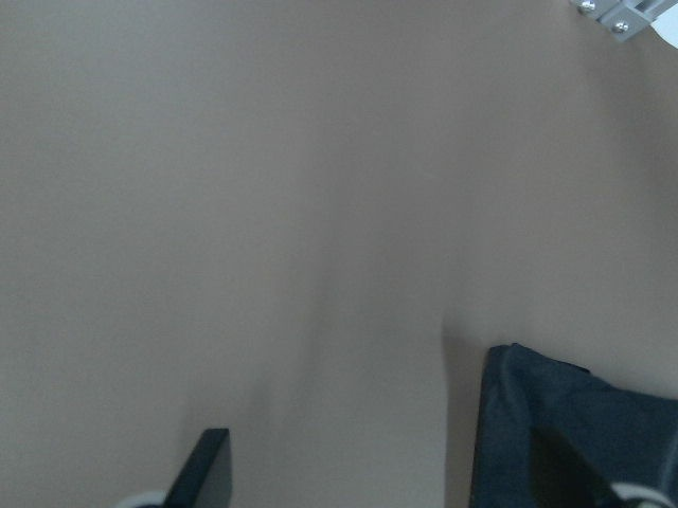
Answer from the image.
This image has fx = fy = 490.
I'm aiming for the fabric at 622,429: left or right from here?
right

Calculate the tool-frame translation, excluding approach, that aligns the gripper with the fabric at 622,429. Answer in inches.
5.2 right, 1.6 down

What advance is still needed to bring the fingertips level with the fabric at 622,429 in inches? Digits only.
3.4

